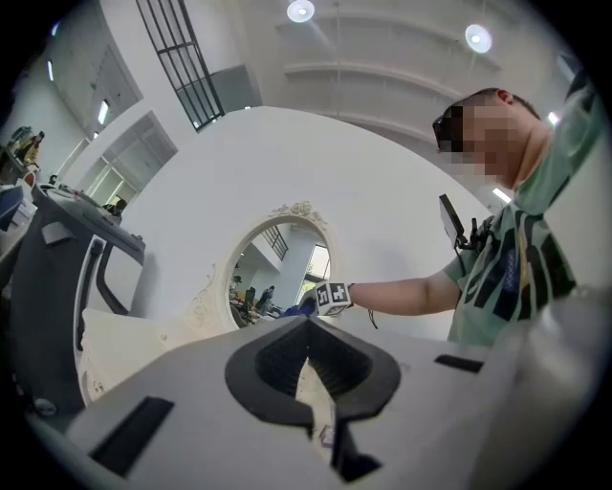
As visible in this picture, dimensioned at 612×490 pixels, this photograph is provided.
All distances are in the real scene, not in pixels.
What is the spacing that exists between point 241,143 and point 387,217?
4.956 feet

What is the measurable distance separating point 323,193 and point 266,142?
90.0 centimetres

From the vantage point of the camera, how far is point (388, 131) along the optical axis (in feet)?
10.746

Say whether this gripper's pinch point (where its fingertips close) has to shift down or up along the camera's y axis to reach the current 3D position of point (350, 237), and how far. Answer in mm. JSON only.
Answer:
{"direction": "up", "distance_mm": 87}

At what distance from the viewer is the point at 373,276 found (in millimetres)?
563

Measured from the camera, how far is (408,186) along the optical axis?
2.553ft

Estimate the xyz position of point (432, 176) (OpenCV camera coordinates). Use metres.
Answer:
(0.959, -0.519, 0.822)

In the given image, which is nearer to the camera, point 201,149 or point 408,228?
point 408,228

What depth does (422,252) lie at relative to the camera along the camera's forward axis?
1.929ft

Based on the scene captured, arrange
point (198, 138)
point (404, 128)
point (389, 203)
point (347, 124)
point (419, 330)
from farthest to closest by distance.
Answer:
1. point (404, 128)
2. point (198, 138)
3. point (347, 124)
4. point (389, 203)
5. point (419, 330)

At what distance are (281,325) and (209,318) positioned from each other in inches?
25.13

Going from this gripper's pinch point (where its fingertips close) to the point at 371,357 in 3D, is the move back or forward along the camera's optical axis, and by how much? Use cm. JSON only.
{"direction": "back", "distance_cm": 5.8}

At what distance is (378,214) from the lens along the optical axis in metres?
0.695

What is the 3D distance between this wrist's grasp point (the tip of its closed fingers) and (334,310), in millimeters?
263

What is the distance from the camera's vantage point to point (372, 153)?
37.54 inches

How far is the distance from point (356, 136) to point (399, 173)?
59.8 centimetres

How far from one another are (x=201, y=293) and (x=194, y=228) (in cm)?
44.4

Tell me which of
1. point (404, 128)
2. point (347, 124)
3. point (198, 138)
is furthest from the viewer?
point (404, 128)

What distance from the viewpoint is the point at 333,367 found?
2.95 inches

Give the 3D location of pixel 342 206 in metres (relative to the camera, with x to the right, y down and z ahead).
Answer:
(0.195, -0.205, 0.733)

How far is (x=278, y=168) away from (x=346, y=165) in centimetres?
47.0

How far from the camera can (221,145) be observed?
4.209 ft

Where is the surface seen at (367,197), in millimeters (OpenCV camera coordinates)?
(346, -266, 750)

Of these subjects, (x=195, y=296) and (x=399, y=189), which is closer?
(x=195, y=296)

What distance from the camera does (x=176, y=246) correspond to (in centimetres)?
73.1

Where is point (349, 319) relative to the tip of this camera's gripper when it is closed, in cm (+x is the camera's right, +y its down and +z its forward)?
(15.5, 22.4, 38.3)

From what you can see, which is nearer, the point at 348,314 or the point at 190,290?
the point at 348,314
